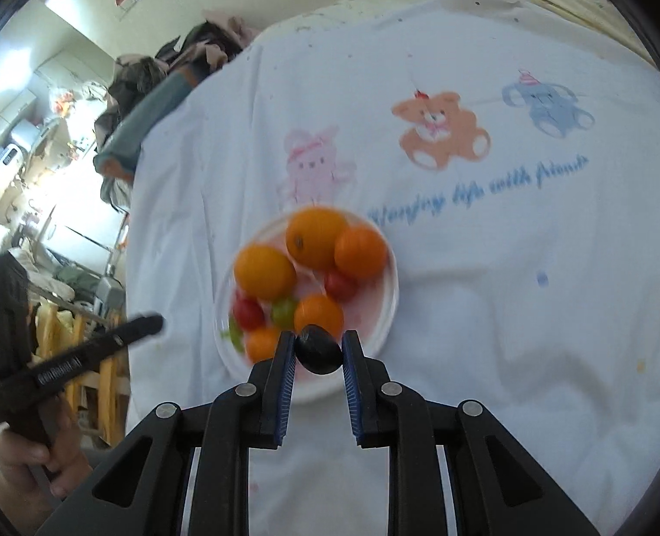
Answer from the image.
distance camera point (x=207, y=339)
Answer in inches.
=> 11.0 in
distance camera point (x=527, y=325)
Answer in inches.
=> 6.2 in
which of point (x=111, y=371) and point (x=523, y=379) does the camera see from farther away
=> Point (x=111, y=371)
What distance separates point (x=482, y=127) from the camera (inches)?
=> 9.2 in
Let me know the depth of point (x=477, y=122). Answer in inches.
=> 9.4 in
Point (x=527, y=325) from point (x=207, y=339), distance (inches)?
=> 12.5 in
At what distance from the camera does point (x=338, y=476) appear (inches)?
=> 6.7 in
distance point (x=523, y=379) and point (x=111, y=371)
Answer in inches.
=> 63.1 in
